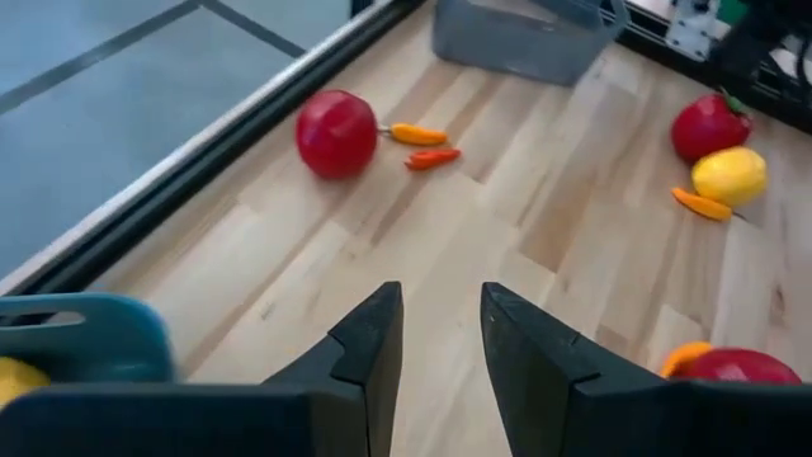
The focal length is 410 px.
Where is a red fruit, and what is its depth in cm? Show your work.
Position in the image: (336, 126)
Edge pixels: (336, 90), (336, 178)
Size in pixels = 178 − 90 = 88 px
True size ≈ 6.8 cm
Depth = focal length × true size ÷ size in pixels = 410 × 6.8 ÷ 88 = 31.7 cm
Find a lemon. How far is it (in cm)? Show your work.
Position in the image: (728, 175)
Edge pixels: (723, 149), (737, 205)
Size in pixels = √((737 − 723)² + (205 − 149)²) = 58 px
True size ≈ 5.4 cm
Depth = focal length × true size ÷ size in pixels = 410 × 5.4 ÷ 58 = 38.2 cm
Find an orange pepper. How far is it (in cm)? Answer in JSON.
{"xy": [426, 159], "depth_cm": 36.5}
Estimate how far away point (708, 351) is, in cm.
28.6
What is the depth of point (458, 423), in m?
0.266
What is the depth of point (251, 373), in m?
0.261
